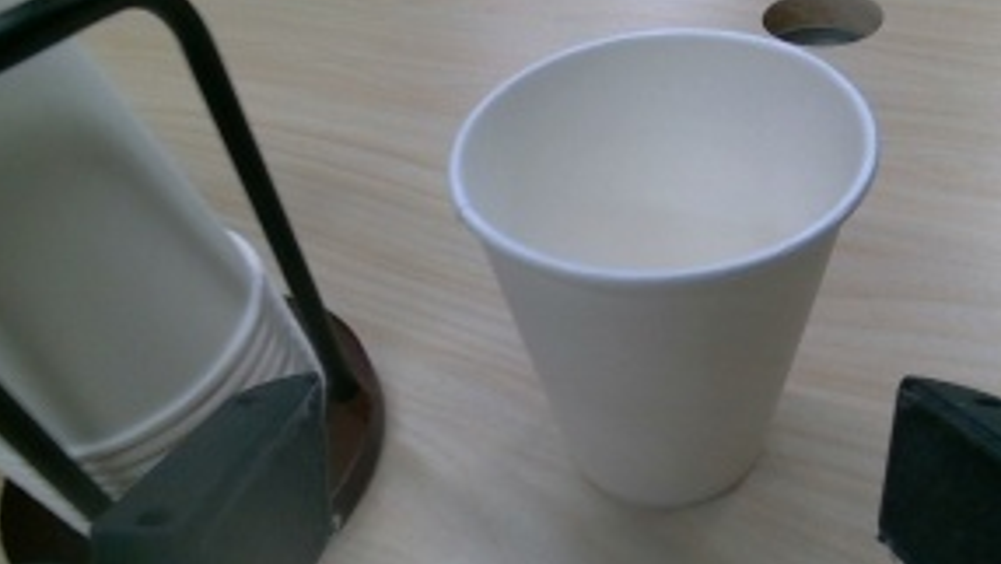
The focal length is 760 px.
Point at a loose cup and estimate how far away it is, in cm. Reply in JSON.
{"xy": [663, 250], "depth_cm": 18.5}
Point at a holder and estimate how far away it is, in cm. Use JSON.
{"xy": [355, 394], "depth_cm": 21.1}
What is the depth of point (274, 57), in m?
0.37
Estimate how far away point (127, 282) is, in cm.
14.4
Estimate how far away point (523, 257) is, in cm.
12.4
